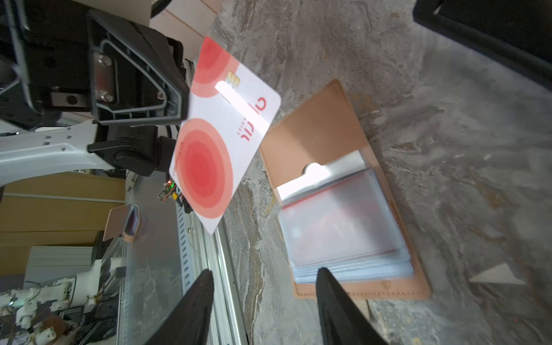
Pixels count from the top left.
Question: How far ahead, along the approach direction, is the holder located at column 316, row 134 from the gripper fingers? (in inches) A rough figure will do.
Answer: 4 inches in the pointing direction.

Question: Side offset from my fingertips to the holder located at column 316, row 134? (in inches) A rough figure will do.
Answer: Close to 2 inches right.

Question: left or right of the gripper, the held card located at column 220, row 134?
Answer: Pretty sure it's left.

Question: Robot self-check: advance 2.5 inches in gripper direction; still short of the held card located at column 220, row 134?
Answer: No.

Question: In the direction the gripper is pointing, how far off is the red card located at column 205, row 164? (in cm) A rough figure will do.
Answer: Looks like 3 centimetres.

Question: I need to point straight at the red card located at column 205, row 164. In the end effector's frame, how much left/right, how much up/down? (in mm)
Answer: It's 30 millimetres left and 42 millimetres up.

